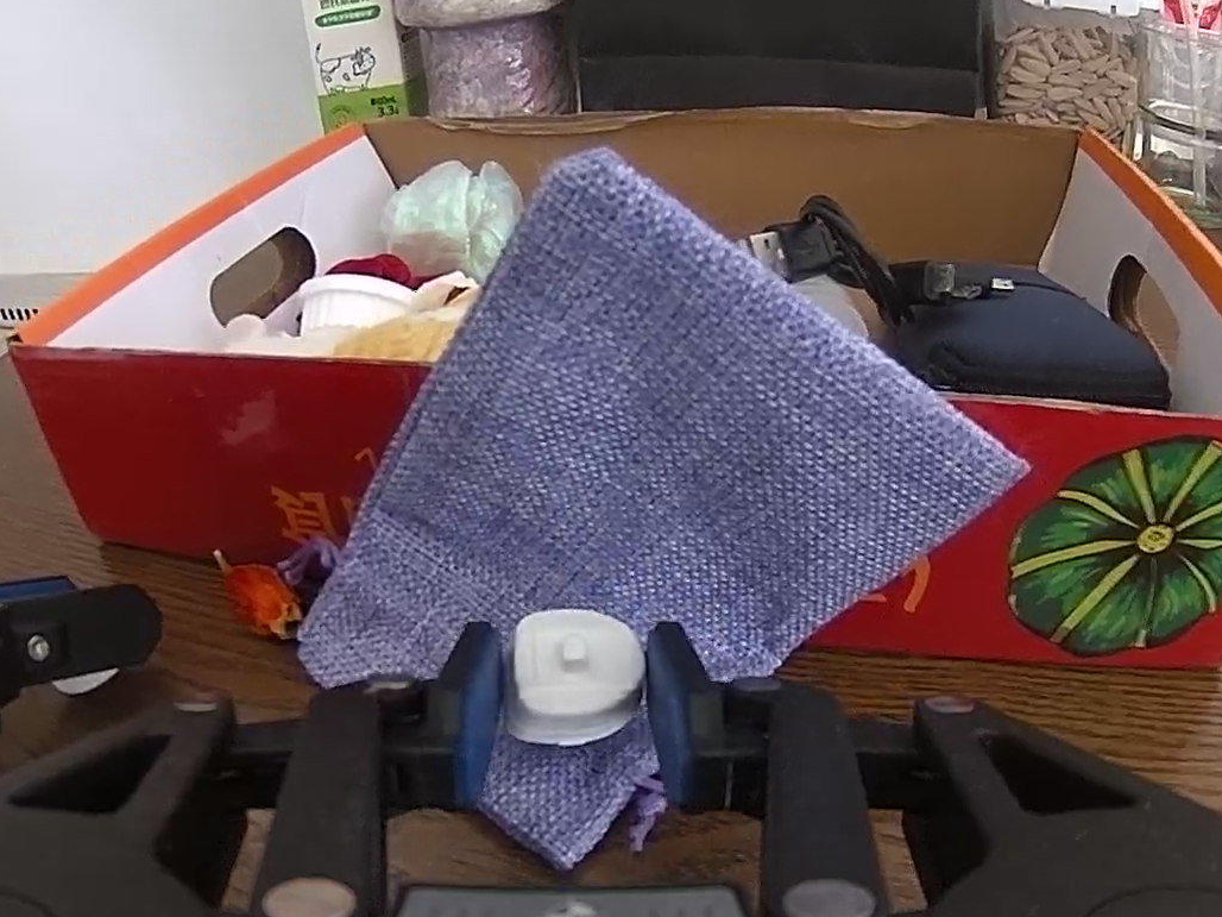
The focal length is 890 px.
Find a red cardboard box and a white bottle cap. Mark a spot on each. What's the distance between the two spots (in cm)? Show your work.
Red cardboard box: pixel (1142, 539), depth: about 14.9 cm
White bottle cap: pixel (574, 673), depth: about 12.1 cm
Difference in the image plane: about 11.4 cm
Depth difference = 14.9 - 12.1 = 2.8 cm
Distance = sqrt(difference in the image plane^2 + depth difference^2) = sqrt(11.4^2 + 2.8^2) = 11.7 cm
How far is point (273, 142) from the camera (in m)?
0.786
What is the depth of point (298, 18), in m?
0.705
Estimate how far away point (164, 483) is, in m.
0.220
